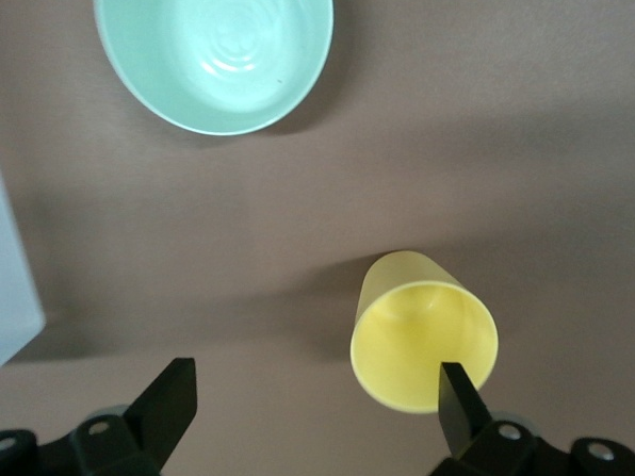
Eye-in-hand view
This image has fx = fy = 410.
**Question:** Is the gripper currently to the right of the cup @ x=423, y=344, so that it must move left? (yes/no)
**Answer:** no

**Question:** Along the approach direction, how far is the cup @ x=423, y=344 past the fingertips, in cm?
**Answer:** roughly 10.0 cm

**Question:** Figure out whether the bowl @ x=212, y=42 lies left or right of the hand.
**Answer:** left

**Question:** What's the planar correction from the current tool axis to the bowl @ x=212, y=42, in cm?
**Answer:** left 7.0 cm, up 16.8 cm

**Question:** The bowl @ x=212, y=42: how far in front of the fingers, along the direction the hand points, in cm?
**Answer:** roughly 10.1 cm

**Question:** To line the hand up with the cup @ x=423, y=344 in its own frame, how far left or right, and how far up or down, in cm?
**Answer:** right 6.1 cm, down 2.1 cm

